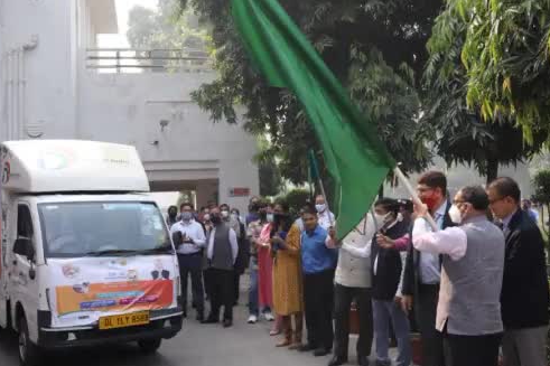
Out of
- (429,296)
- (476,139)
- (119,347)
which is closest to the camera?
(429,296)

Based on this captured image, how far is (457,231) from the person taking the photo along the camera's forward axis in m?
4.04

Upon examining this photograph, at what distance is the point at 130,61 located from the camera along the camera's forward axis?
20101 millimetres

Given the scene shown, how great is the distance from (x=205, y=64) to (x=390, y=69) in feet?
30.1

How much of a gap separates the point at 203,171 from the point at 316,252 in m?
12.4

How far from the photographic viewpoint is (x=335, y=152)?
4.47m

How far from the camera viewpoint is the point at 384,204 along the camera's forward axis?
685 cm

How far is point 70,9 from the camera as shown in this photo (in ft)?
62.6

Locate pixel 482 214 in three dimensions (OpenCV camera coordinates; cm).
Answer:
(128, 19, 420)

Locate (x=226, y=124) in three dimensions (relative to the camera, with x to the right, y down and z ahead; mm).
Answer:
(-1428, -1721, 19800)

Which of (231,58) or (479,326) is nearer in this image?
(479,326)

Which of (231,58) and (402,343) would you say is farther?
(231,58)

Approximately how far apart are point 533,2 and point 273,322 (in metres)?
6.69

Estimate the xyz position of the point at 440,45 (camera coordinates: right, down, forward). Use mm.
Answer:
(1590, -1323, 6549)

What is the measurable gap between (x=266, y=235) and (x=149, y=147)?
10.7m

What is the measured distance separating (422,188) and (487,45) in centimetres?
118

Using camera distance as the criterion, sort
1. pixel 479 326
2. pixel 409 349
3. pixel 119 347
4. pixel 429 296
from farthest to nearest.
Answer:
1. pixel 119 347
2. pixel 409 349
3. pixel 429 296
4. pixel 479 326

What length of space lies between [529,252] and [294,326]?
212 inches

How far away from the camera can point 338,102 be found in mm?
4658

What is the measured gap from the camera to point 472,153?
1125cm

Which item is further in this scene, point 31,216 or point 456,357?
point 31,216

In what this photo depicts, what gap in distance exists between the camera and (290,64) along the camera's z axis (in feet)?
15.4

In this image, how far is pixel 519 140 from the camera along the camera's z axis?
10.7m
